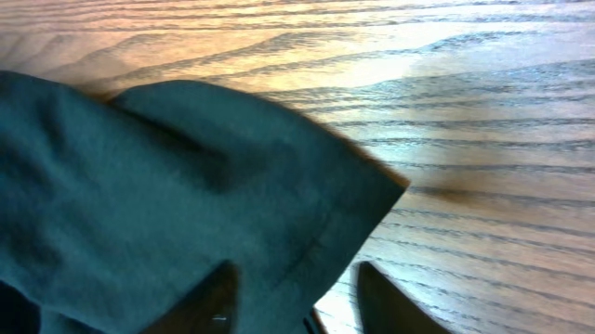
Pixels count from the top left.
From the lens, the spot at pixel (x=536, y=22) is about ten centimetres away.
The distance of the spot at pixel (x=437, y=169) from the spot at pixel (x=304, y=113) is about six centimetres.
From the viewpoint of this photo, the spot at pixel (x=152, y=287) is eighteen centimetres away.
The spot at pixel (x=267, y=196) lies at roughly fifteen centimetres from the camera.
